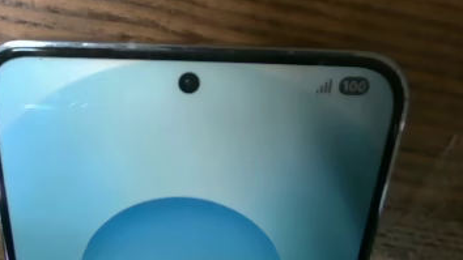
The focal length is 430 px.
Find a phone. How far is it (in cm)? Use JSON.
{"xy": [190, 160], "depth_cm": 7.8}
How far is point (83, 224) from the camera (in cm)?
8.3
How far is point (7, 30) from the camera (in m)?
0.075
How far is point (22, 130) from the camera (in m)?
0.077
